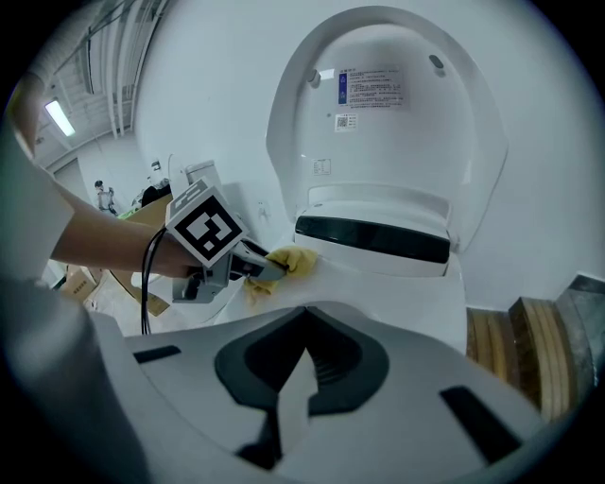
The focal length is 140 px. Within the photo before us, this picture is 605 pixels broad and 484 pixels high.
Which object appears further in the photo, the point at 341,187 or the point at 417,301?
the point at 341,187

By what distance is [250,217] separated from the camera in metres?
0.754

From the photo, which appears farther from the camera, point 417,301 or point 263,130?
point 263,130

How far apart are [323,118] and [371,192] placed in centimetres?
19.2

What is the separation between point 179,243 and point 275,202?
0.519 m

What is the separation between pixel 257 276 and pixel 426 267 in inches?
10.46

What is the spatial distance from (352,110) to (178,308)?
102.5 centimetres

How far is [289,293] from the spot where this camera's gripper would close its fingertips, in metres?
0.148

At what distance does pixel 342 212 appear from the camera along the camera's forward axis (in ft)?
0.938

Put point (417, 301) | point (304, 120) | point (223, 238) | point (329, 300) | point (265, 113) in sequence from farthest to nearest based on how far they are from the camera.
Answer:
point (265, 113) → point (304, 120) → point (329, 300) → point (417, 301) → point (223, 238)

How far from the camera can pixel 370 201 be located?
0.292 meters

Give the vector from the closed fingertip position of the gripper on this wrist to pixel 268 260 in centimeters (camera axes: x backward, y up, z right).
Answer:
(-12.2, 1.7, -5.2)

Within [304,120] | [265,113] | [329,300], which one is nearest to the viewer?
[329,300]

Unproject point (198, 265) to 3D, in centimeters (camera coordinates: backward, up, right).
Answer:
(-13.7, -3.0, -12.0)

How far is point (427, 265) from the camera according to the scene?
18.3cm

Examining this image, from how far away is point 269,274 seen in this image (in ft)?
0.734

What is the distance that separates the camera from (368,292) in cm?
21.5

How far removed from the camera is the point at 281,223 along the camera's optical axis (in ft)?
2.167

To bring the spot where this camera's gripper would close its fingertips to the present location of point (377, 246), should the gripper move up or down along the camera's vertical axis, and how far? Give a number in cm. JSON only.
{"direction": "up", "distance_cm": 4.1}

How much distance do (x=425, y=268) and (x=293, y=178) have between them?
1.084 feet

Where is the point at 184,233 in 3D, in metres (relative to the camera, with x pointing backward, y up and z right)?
(-0.113, 0.005, -0.115)

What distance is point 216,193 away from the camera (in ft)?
0.402

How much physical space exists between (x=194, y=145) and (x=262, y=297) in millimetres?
1042

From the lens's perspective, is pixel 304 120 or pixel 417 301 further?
pixel 304 120

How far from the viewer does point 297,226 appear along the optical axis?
1.022 ft

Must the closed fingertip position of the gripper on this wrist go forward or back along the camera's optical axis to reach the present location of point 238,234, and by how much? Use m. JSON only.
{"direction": "forward", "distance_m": 0.044}

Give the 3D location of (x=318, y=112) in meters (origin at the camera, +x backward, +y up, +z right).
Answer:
(-0.255, 0.278, 0.029)
